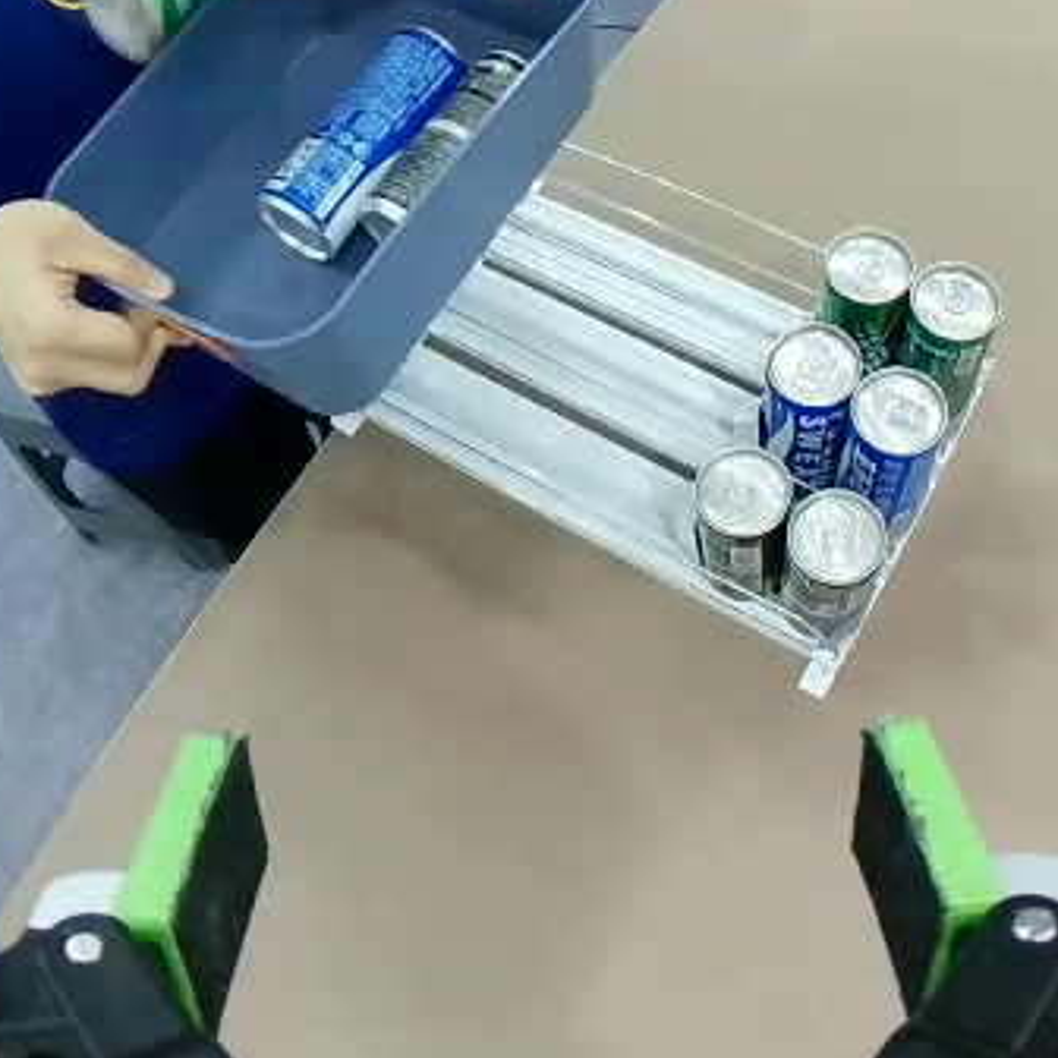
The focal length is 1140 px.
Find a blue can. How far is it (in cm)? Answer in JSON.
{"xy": [316, 196], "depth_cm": 58.0}
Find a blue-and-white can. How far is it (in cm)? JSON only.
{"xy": [895, 404], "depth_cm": 57.8}
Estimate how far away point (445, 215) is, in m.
0.53
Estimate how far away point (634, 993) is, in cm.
58.8
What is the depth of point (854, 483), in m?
0.61
